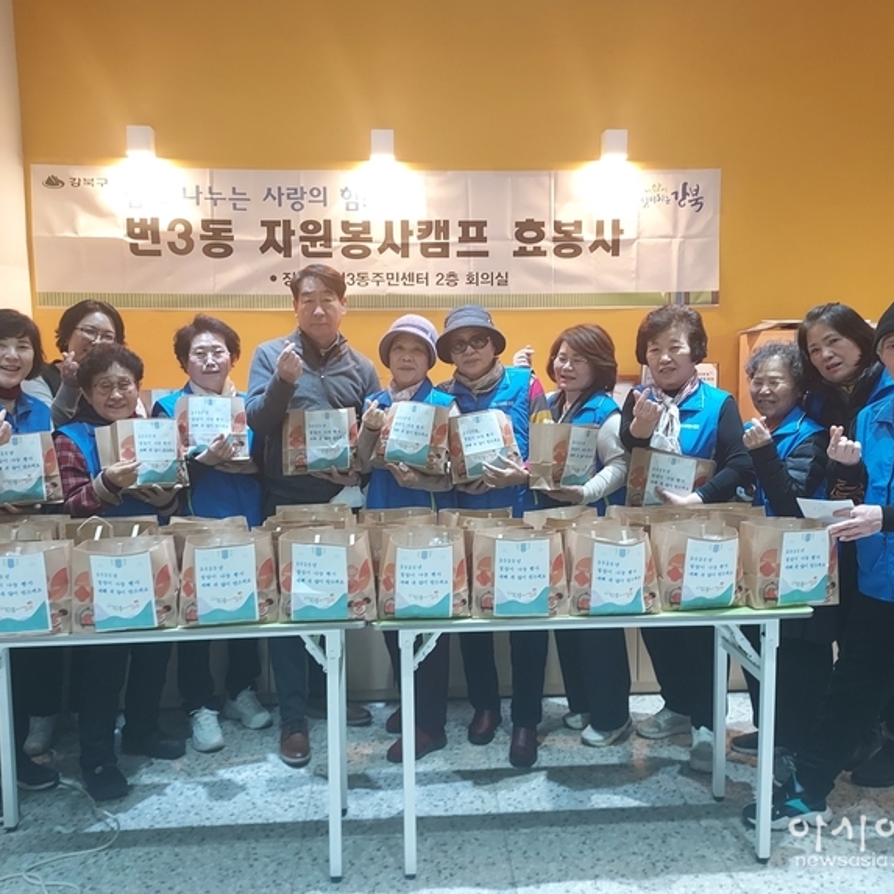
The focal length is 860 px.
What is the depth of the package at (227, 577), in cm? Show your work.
Endpoints: (180, 577), (276, 577)
Physical span ~ 26.4 cm
Span in pixels = 276 - 180 = 96 px
Distance = focal length * physical span / span in pixels = 860 * 26.4 / 96 = 236.5 cm
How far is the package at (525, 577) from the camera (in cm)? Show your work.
Endpoints: (472, 571), (566, 571)
Physical span ~ 25.9 cm
Span in pixels = 566 - 472 = 94 px
Distance = focal length * physical span / span in pixels = 860 * 25.9 / 94 = 237.0 cm
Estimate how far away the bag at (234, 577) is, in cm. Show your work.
Endpoints: (179, 579), (277, 579)
Physical span ~ 26.5 cm
Span in pixels = 277 - 179 = 98 px
Distance = focal length * physical span / span in pixels = 860 * 26.5 / 98 = 232.6 cm
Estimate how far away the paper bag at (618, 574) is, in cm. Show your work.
Endpoints: (613, 522), (613, 615)
Physical span ~ 26.0 cm
Span in pixels = 615 - 522 = 93 px
Distance = focal length * physical span / span in pixels = 860 * 26.0 / 93 = 240.4 cm
